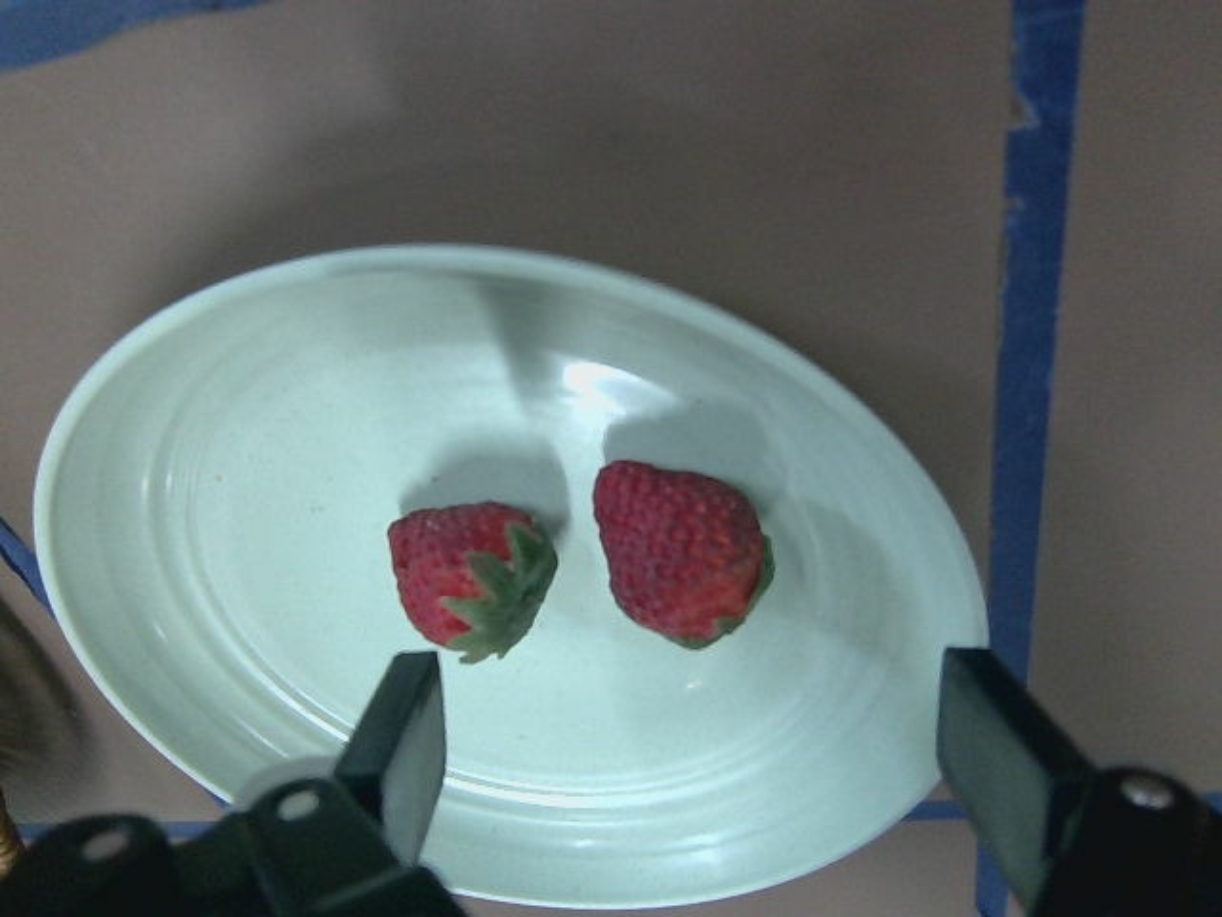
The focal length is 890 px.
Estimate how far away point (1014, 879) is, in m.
0.079
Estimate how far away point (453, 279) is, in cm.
14.1
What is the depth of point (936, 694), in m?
0.129
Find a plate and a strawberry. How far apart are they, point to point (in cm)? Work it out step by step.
Plate: at (235, 457), depth ≈ 18.1 cm
Strawberry: at (478, 562), depth ≈ 16.9 cm
Offset in the image plane ≈ 5.5 cm
Depth offset = 18.1 - 16.9 = 1.2 cm
Distance = √(offset in the image plane² + depth offset²) = √(5.5² + 1.2²) = 5.6 cm
